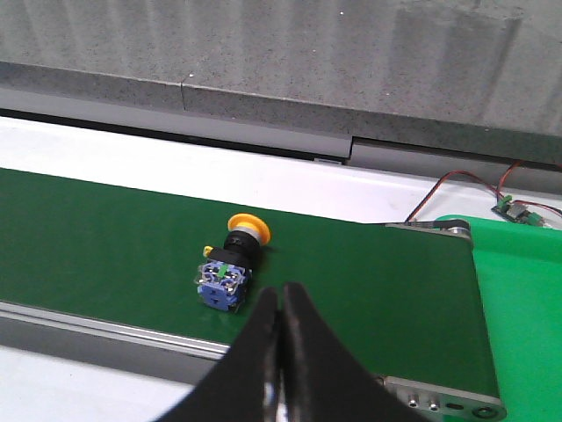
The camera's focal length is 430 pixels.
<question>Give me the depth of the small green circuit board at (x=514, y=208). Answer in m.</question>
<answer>0.528 meters</answer>
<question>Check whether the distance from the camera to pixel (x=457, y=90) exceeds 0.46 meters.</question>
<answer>yes</answer>
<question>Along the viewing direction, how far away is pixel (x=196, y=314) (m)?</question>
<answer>0.331 meters</answer>
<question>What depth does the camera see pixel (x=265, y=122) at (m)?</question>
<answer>0.569 meters</answer>
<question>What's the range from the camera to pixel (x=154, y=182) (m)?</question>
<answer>0.560 meters</answer>
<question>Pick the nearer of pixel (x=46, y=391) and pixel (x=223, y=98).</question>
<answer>pixel (x=46, y=391)</answer>
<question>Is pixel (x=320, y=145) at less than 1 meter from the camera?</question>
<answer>yes</answer>
